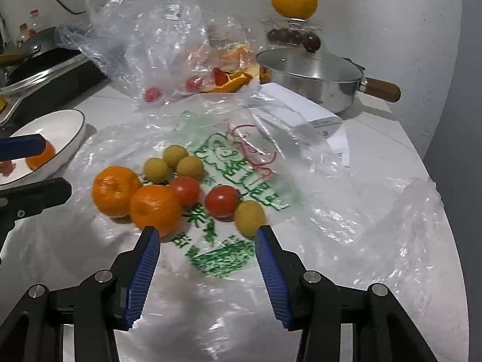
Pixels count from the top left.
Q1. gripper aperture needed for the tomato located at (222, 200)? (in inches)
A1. 1.0 inches or so.

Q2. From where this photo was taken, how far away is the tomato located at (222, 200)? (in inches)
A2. 7.1 inches from the camera.

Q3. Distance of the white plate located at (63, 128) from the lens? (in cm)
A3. Roughly 32.5 centimetres from the viewpoint.

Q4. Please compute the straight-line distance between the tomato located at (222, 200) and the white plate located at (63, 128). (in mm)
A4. About 292 millimetres apart.

